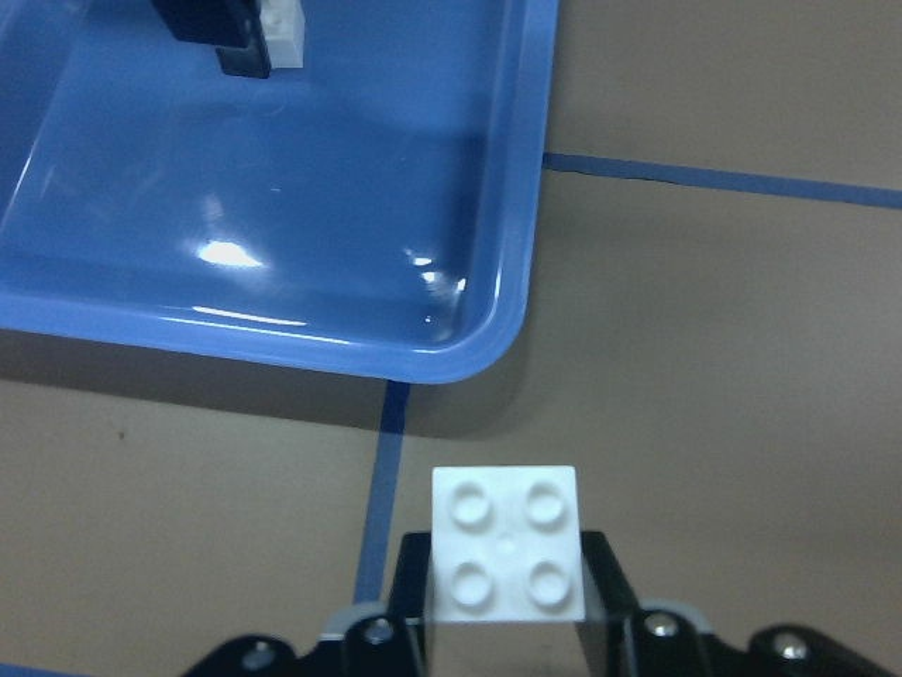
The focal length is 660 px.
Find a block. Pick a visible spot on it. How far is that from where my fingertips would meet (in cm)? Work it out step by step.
Where the fingertips would meet: pixel (502, 574), depth ≈ 16.0 cm
Block: pixel (505, 522), depth ≈ 14.0 cm
Ahead = object depth − fingertip depth = 14.0 − 16.0 = -2.0 cm
Right of the fingertips ≈ -0.1 cm
Down from the fingertips ≈ -1.8 cm
Straight-line distance = √(ahead² + right² + down²) = √((-2.0)² + (-0.1)² + (-1.8)²) = 2.7 cm
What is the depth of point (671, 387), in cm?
27.3
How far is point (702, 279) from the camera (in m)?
0.29
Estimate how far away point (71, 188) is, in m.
0.31
